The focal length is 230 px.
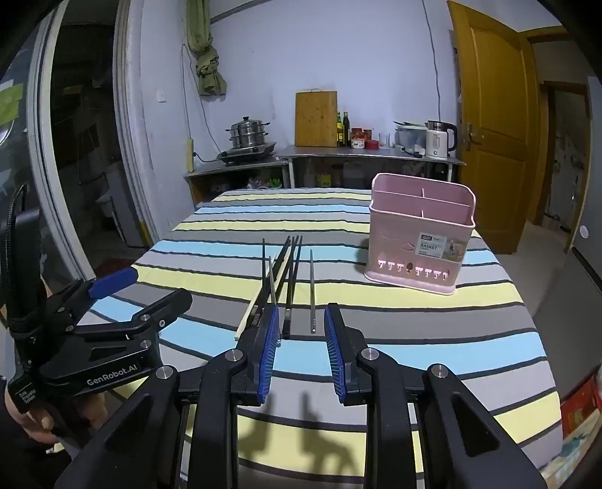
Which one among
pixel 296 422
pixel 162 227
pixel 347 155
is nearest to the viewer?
pixel 296 422

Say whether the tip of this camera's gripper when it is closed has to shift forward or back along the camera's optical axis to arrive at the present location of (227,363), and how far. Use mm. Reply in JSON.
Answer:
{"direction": "back", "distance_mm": 56}

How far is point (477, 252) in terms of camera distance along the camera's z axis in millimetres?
352

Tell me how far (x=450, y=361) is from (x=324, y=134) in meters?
1.650

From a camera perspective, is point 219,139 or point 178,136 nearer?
point 178,136

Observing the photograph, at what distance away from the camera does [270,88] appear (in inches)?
57.13

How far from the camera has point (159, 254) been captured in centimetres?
45.4

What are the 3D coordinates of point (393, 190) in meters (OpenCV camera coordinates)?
(0.151, -0.098, 0.340)

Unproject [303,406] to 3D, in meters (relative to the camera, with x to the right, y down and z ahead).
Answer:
(0.004, 0.146, 0.185)

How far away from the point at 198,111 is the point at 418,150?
160.4cm

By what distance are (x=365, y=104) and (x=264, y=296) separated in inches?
65.85

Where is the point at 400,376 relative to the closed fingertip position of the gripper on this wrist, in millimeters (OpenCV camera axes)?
(33, 5, -65)

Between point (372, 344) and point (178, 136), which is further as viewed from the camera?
point (178, 136)

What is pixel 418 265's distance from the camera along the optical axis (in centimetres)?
29.1

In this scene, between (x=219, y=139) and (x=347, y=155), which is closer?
(x=347, y=155)

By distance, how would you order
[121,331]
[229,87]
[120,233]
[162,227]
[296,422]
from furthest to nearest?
[120,233] > [229,87] > [162,227] > [296,422] > [121,331]

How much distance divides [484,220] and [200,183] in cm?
214.2

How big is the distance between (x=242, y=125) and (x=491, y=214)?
191.9cm

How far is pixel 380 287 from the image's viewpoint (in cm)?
31.5

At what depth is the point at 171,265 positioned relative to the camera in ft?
1.362

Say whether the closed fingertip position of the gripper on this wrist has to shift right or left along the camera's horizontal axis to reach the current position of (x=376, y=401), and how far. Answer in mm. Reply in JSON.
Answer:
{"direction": "right", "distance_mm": 22}

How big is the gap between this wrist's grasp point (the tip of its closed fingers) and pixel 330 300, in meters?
0.183

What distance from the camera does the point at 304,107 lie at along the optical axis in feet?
4.842

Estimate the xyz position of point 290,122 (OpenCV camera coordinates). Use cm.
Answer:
(-6.4, -99.6, 158.0)

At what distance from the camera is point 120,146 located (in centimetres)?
104.4

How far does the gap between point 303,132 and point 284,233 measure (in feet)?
4.551

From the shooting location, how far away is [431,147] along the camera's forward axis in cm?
111.2
